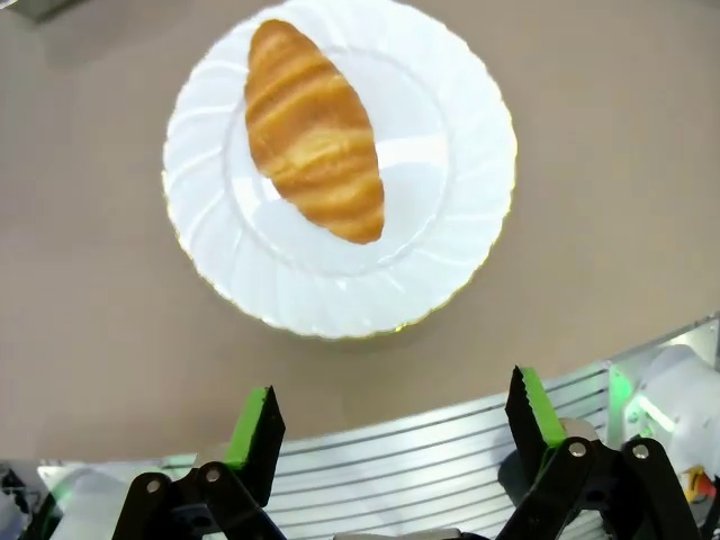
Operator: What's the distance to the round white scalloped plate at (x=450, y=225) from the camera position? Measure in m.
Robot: 0.255 m
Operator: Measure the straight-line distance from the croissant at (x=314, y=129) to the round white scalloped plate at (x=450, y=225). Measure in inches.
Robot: 4.2 in
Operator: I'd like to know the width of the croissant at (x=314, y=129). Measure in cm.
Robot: 6.9 cm
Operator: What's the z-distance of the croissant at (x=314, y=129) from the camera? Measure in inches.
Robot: 8.0 in
